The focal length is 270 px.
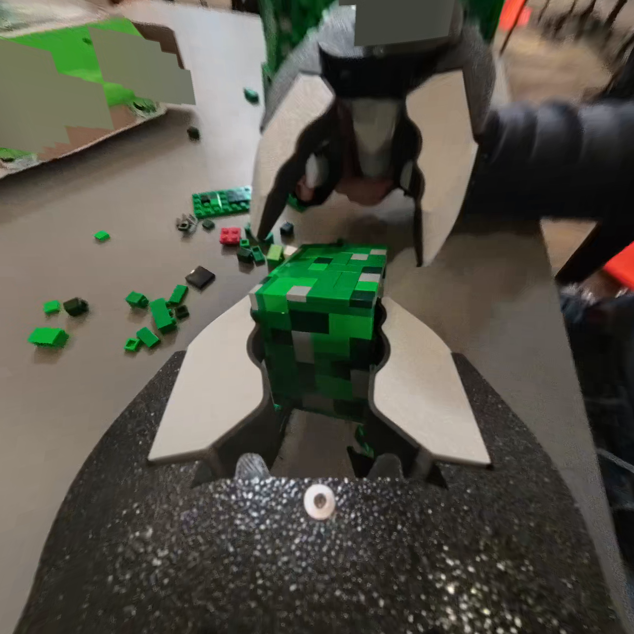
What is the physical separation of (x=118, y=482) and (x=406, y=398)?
0.07 metres

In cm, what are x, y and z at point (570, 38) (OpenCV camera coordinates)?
(287.5, -315.1, 301.3)

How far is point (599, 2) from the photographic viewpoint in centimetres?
317.5

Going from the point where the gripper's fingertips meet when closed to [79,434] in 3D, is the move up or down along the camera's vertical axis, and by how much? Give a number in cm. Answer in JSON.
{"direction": "down", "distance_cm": 7.6}

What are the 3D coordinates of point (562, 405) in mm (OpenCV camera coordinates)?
(159, 57, 171)

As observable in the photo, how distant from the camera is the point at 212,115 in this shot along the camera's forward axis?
0.34 metres

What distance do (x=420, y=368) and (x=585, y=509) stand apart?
0.505ft

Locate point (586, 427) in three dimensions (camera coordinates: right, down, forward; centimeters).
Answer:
(16.8, 6.8, 16.5)

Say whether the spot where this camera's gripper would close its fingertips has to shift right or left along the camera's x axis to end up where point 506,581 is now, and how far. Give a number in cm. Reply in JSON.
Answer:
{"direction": "right", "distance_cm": 2.9}

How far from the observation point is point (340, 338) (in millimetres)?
102

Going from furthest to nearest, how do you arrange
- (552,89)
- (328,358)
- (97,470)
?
1. (552,89)
2. (328,358)
3. (97,470)

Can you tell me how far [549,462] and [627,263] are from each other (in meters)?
1.68

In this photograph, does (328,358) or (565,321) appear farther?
(565,321)

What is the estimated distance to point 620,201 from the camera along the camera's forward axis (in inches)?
9.49

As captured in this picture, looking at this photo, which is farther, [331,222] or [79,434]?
[331,222]

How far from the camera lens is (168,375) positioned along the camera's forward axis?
8.1 centimetres

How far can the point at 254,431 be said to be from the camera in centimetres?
7.0

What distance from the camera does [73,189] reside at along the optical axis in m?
0.25

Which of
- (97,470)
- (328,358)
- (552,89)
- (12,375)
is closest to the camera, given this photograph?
(97,470)

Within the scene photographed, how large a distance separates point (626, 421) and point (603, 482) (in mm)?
55

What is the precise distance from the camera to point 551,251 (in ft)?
4.12

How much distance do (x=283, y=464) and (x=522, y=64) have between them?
3.98 m

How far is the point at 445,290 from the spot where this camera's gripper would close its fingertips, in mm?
126

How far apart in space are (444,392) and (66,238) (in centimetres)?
29.9

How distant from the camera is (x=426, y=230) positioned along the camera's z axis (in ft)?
0.36

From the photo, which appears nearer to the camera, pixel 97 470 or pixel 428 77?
pixel 97 470

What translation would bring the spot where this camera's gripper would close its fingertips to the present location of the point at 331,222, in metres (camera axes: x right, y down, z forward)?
(0.013, -0.080, 0.106)
